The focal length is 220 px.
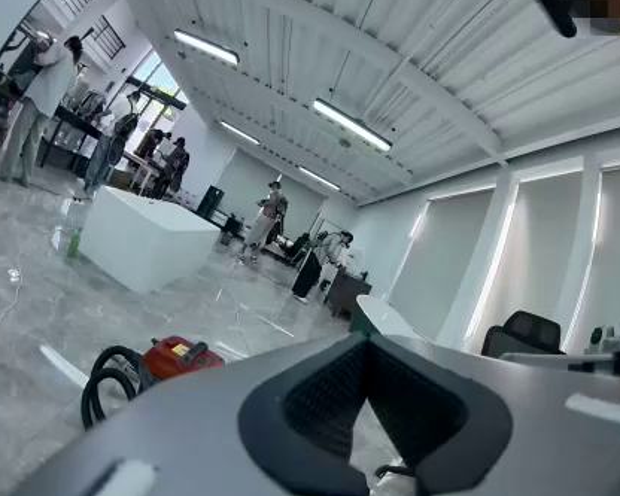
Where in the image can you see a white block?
(152, 240)

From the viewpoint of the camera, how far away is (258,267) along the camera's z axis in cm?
472.0

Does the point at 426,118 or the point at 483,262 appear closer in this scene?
the point at 483,262

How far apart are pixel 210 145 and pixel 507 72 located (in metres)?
5.856

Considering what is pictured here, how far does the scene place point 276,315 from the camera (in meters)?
2.735

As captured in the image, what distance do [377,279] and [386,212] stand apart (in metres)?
1.533

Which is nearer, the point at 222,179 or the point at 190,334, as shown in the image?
the point at 190,334

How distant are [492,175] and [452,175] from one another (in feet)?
2.153

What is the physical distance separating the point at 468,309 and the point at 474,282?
27.6cm

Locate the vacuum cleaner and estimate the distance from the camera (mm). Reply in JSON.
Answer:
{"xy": [178, 359], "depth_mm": 711}

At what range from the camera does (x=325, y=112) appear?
2612 millimetres

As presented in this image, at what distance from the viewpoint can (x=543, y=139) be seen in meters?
1.173

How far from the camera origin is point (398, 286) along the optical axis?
336.0cm

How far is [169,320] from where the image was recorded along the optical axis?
157.3 cm

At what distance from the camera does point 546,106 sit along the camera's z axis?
40.04 inches

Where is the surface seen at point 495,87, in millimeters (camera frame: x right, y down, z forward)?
(1570, -1430, 1232)

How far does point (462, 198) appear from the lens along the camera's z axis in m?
2.610

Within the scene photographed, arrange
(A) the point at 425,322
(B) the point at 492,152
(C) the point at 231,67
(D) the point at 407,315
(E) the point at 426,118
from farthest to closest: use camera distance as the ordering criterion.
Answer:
(C) the point at 231,67
(D) the point at 407,315
(A) the point at 425,322
(E) the point at 426,118
(B) the point at 492,152

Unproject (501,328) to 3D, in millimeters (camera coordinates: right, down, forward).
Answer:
(1132, 538, 1029)
